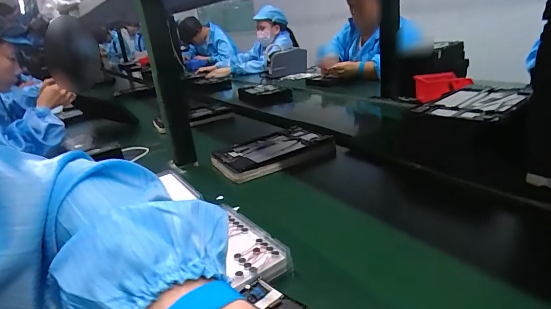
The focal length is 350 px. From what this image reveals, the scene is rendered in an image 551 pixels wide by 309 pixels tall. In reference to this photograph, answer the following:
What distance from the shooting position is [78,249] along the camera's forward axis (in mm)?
221

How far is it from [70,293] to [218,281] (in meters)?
0.087

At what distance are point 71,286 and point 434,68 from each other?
125.7cm

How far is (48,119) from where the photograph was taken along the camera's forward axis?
0.931 m

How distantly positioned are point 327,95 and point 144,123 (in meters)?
0.795

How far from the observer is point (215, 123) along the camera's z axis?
120.7 cm

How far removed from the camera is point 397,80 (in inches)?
52.18

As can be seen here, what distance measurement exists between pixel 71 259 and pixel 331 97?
51.28 inches

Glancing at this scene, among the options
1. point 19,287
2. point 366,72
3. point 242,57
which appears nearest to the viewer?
point 19,287

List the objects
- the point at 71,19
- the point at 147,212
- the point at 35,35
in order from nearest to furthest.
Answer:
the point at 147,212
the point at 35,35
the point at 71,19

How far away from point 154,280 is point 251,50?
8.417 feet

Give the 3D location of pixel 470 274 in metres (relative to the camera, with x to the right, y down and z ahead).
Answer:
(0.223, 0.138, 0.406)

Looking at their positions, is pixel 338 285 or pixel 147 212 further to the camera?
pixel 338 285

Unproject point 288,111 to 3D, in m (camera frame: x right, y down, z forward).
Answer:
(0.060, -0.195, 1.586)

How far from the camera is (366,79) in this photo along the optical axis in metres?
1.502

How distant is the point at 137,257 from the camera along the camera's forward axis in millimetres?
199

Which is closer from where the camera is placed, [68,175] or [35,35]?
[68,175]

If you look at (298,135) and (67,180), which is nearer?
(67,180)

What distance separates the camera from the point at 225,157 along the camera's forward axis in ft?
2.571

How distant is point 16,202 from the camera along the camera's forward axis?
25.9 cm

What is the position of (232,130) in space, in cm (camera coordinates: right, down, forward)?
(-13.9, -7.9, 115.3)

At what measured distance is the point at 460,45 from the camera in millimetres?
1181

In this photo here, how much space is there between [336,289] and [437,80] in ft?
2.512
